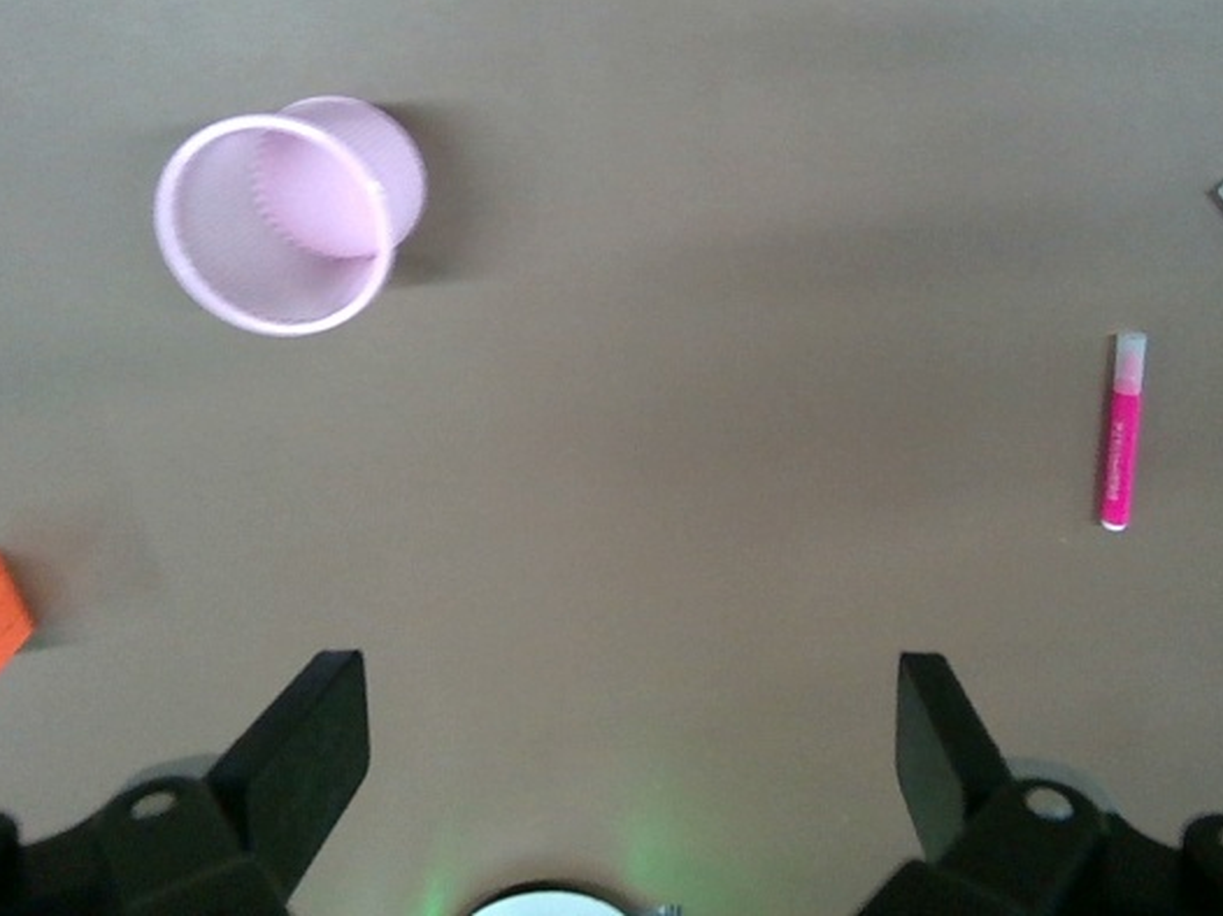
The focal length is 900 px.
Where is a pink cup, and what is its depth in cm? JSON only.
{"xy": [289, 208], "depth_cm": 44.3}
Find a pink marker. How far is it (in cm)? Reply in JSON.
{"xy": [1126, 414], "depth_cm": 54.0}
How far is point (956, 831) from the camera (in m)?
0.116
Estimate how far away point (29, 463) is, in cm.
48.9
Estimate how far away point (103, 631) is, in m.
0.535
